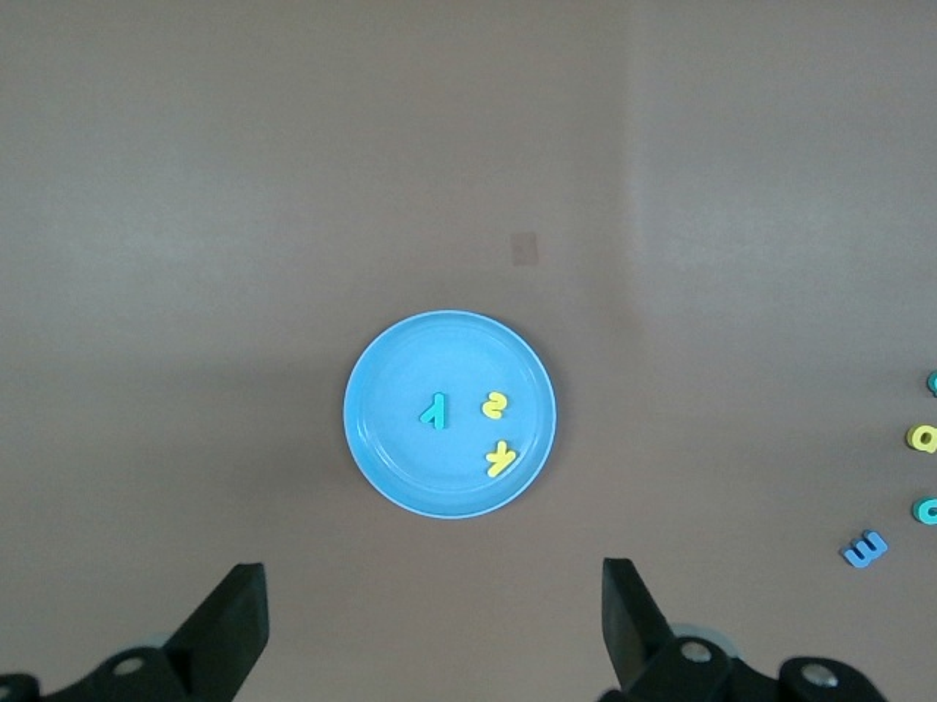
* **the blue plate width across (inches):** 7.8
